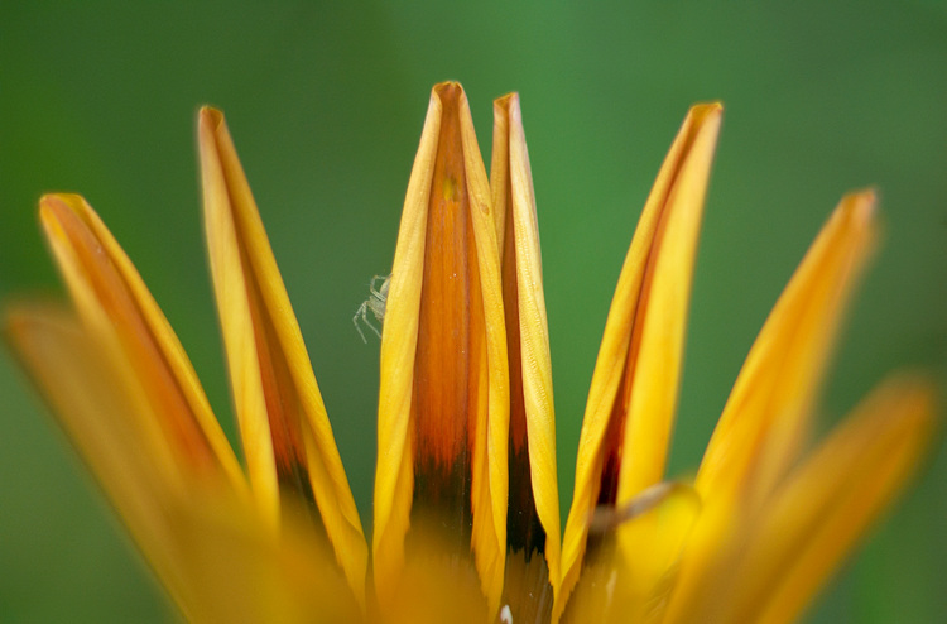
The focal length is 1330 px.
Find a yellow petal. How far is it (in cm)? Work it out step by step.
Pixel: (445, 360)
Edge pixels: (448, 84), (490, 606)
Apparent span = sqrt((490 - 448)^2 + (606 - 84)^2) = 524 px
Actual span: about 3.0 cm
Distance from the camera = focal length * actual span / apparent span = 1330 * 3.0 / 524 = 7.6 cm
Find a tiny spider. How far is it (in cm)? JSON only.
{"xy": [373, 306], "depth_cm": 9.0}
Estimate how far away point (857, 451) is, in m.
0.069
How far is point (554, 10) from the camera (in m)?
0.100
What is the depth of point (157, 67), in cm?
9.2
